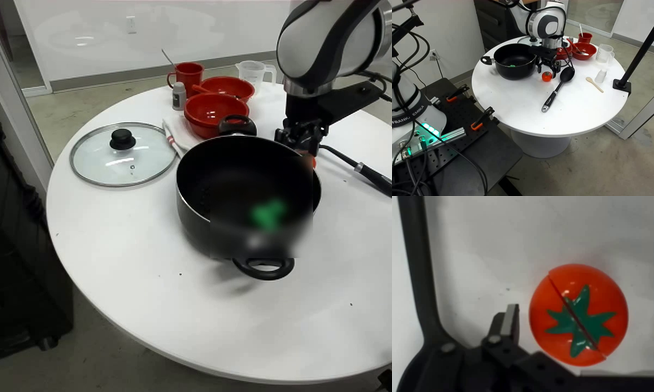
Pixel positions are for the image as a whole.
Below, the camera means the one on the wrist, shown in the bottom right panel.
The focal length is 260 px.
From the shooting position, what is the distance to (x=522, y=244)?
7.04 inches

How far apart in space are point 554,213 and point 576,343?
0.288ft

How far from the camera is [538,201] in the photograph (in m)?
0.171

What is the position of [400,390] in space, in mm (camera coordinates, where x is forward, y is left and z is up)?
(195, 87, -69)

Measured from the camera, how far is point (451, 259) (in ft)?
0.618

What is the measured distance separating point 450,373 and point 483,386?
26mm

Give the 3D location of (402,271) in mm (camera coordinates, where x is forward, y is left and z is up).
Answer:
(197, 88, 17)

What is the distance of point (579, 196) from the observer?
0.167m

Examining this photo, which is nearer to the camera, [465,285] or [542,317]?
[542,317]

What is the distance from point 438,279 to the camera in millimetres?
193

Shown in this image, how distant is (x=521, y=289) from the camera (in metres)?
0.186

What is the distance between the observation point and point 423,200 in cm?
16.5

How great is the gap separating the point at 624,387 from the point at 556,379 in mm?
25

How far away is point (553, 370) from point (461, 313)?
0.121 metres

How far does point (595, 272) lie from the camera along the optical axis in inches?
5.66

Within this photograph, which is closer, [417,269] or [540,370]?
[540,370]

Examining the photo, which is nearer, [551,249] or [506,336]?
[506,336]
